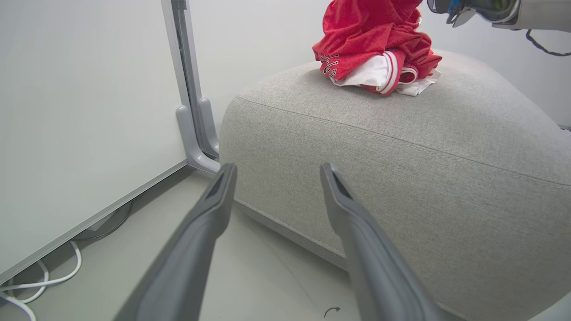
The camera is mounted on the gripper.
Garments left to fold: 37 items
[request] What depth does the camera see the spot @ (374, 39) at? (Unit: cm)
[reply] 31.3 cm
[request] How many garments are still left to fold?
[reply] 37 items
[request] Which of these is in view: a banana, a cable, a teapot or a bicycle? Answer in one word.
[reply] Cable
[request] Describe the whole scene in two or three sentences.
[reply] Two grey gripper fingers reach into view above a pale floor, facing a large light grey upholstered piece of furniture. A crumpled red and white garment or cloth rests on top of it, with part of a robotic-looking device at the upper right. On the left stand a white panel with a grey frame and a white cable on the floor.
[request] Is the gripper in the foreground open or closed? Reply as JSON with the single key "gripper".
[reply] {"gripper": "open"}
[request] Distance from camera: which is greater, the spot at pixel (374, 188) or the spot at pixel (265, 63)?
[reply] The spot at pixel (265, 63)
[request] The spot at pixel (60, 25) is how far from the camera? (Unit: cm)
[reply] 33.8 cm
